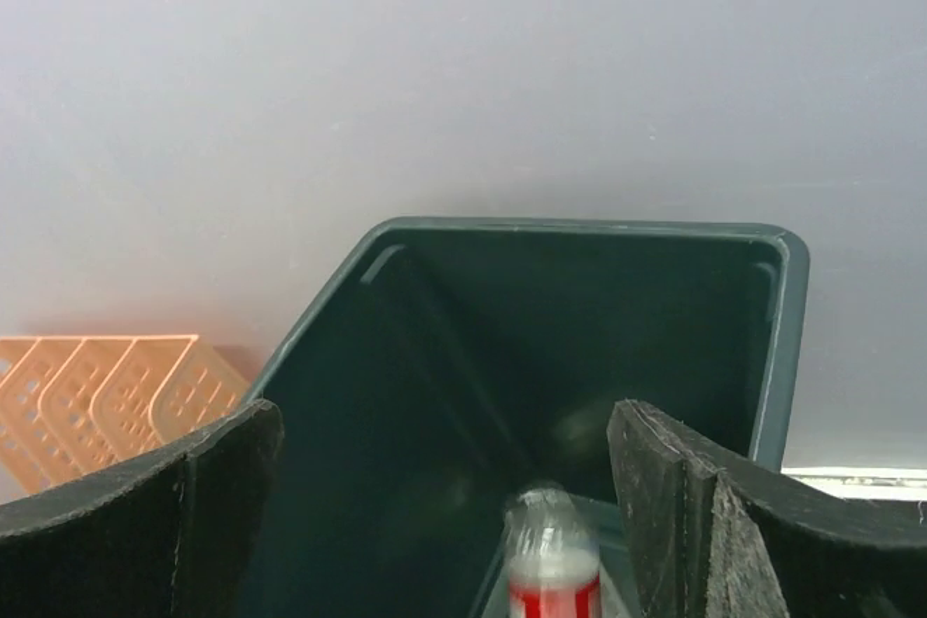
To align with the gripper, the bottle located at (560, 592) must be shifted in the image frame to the left.
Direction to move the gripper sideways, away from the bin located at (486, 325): left.
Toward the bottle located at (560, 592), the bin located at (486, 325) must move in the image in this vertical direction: down.
